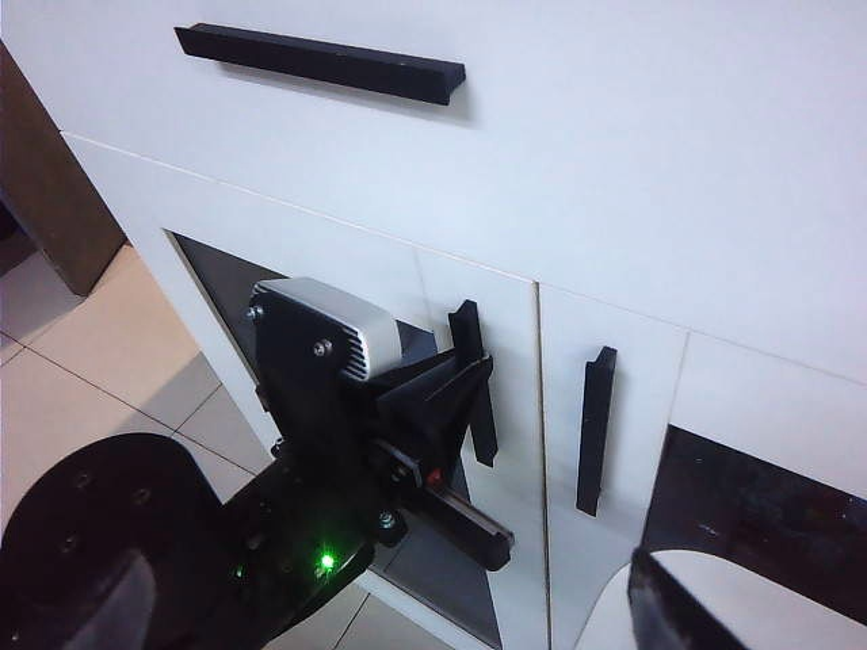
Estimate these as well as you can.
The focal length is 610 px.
In the gripper's forward direction, the gap from the tips to the horizontal black handle at pixel (426, 80) measures 6.8 inches.
